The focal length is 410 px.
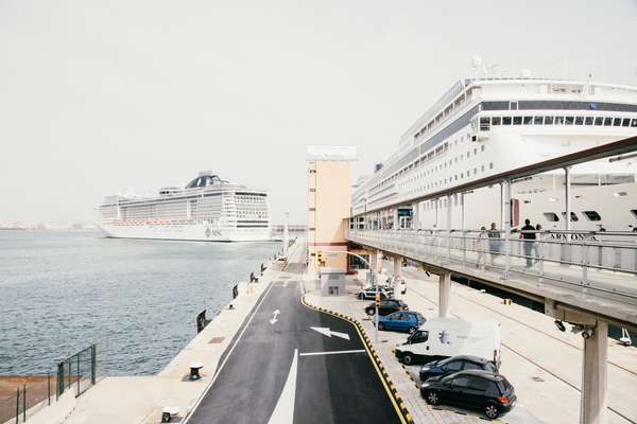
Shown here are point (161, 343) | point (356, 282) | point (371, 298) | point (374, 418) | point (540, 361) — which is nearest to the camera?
point (374, 418)

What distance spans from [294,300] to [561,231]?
30.7m

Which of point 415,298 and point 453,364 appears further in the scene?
point 415,298

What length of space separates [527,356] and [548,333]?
18.6 ft

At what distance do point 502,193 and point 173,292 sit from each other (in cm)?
5009

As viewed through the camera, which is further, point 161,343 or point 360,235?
point 360,235

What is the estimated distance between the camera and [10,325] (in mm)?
37469

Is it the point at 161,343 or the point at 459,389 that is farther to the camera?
the point at 161,343

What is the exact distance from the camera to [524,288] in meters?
10.6

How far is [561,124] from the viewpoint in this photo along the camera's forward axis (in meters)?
35.4

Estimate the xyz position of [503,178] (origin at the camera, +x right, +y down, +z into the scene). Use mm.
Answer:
(5468, -987, 12203)

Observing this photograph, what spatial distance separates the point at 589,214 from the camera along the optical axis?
22547mm

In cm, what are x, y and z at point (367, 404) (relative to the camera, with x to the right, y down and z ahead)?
(191, 744, 1596)

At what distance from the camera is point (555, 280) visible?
9711 millimetres

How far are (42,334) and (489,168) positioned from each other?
1599 inches

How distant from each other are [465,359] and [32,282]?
68.2 m

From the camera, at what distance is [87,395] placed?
17.2 m

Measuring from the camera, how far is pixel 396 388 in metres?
17.3

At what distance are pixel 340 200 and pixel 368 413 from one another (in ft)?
138

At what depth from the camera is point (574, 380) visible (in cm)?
1794

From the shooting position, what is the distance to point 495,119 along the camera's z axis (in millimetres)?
37656

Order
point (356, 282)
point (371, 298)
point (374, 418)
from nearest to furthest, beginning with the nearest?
1. point (374, 418)
2. point (371, 298)
3. point (356, 282)

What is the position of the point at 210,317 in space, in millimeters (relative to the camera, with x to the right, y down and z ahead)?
(-10792, 10580, 41406)
